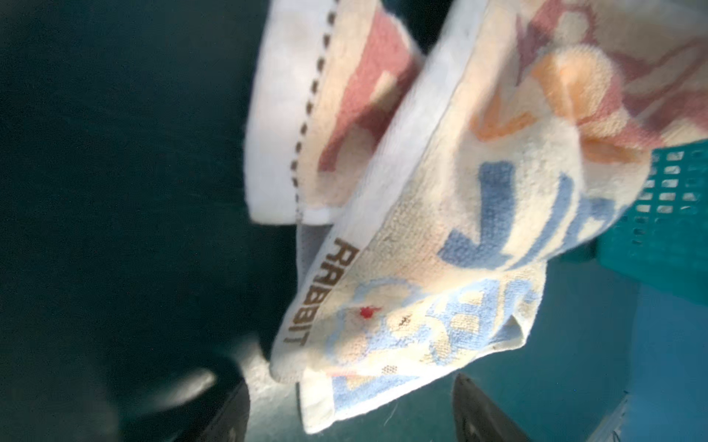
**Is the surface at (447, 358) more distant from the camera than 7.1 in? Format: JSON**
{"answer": false}

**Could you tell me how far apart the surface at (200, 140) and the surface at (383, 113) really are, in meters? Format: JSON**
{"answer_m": 0.058}

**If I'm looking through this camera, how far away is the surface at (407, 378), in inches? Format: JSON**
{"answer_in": 5.0}

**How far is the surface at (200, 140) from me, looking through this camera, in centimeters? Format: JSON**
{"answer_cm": 7.8}

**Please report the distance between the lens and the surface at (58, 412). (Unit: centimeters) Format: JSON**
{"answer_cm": 7.1}

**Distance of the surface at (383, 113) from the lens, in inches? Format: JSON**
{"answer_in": 3.1}

